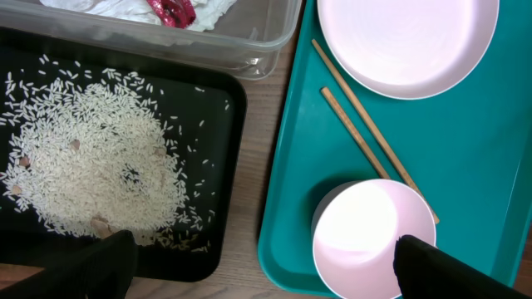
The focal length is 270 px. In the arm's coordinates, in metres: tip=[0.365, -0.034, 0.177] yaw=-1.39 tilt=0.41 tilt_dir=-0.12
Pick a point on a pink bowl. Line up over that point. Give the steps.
Pink bowl: pixel (371, 211)
Going straight down, the gripper lands at: (242, 170)
Offset right in the image ~ 0.139 m
Offset up in the image ~ -0.043 m
Image right, in the arm's axes = (cos(yaw), sin(yaw)) = (cos(-1.39), sin(-1.39)) = (0.180, -0.984)
Image up, in the arm's axes = (-sin(yaw), cos(yaw)) = (0.984, 0.180)
Move = offset right * image right + offset up * image up = 0.139 * (0.180, -0.984) + (-0.043) * (0.984, 0.180) = (-0.017, -0.145) m
New position = tip + move = (0.365, -0.034) + (-0.017, -0.145) = (0.348, -0.179) m
Length of the move = sqrt((-0.017)**2 + (-0.145)**2) = 0.146 m
Lined up before moving (within 0.02 m)? 0.146 >= 0.02, so no
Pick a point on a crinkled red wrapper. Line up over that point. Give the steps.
Crinkled red wrapper: pixel (179, 20)
Going straight down, the gripper lands at: (242, 170)
Offset right in the image ~ -0.055 m
Offset up in the image ~ 0.133 m
Image right, in the arm's axes = (cos(yaw), sin(yaw)) = (cos(-1.39), sin(-1.39)) = (0.180, -0.984)
Image up, in the arm's axes = (-sin(yaw), cos(yaw)) = (0.984, 0.180)
Move = offset right * image right + offset up * image up = -0.055 * (0.180, -0.984) + 0.133 * (0.984, 0.180) = (0.121, 0.078) m
New position = tip + move = (0.365, -0.034) + (0.121, 0.078) = (0.486, 0.044) m
Length of the move = sqrt(0.121**2 + 0.078**2) = 0.144 m
Lined up before moving (within 0.02 m)? 0.144 >= 0.02, so no
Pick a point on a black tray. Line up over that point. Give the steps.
Black tray: pixel (32, 247)
Going straight down, the gripper lands at: (242, 170)
Offset right in the image ~ -0.195 m
Offset up in the image ~ -0.070 m
Image right, in the arm's axes = (cos(yaw), sin(yaw)) = (cos(-1.39), sin(-1.39)) = (0.180, -0.984)
Image up, in the arm's axes = (-sin(yaw), cos(yaw)) = (0.984, 0.180)
Move = offset right * image right + offset up * image up = -0.195 * (0.180, -0.984) + (-0.070) * (0.984, 0.180) = (-0.104, 0.179) m
New position = tip + move = (0.365, -0.034) + (-0.104, 0.179) = (0.261, 0.145) m
Length of the move = sqrt((-0.104)**2 + 0.179**2) = 0.207 m
Lined up before moving (within 0.02 m)? 0.207 >= 0.02, so no
